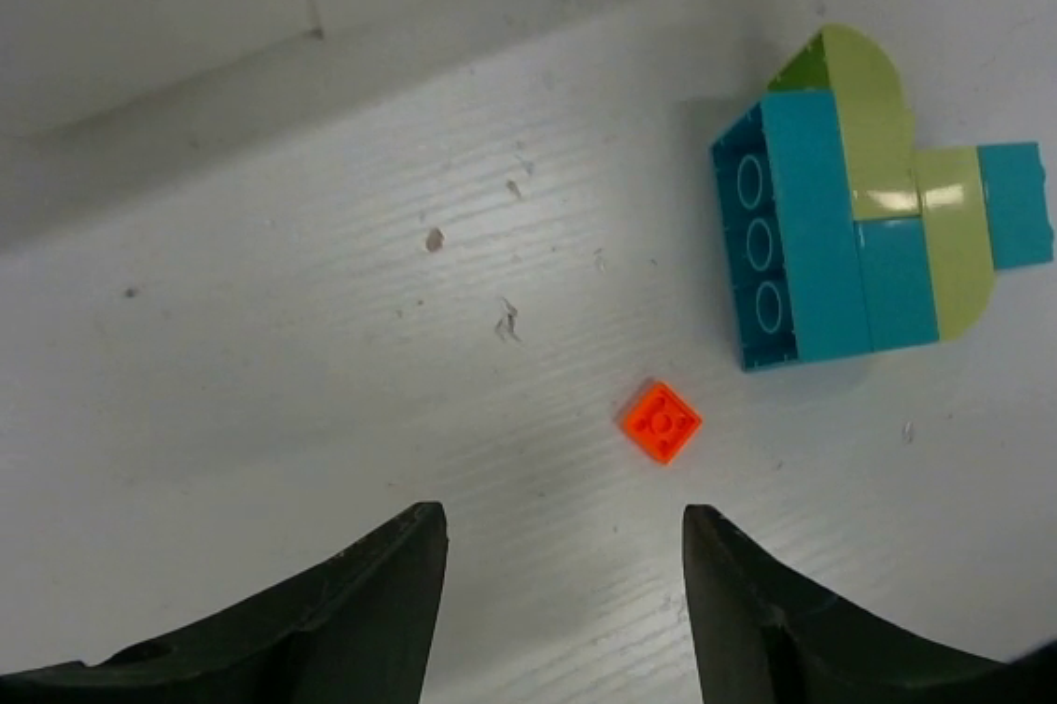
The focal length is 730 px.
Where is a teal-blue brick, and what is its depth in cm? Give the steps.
Position in the image: (893, 260)
Opposite edges: (888, 222), (906, 345)
Size in pixels = √((906 − 888)² + (345 − 222)²) = 124 px
True size ≈ 3.0 cm
Distance = focal length × true size / size in pixels = 730 × 3.0 / 124 = 17.7 cm
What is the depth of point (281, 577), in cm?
17.4
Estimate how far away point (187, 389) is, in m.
0.169
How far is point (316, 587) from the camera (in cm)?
9.8
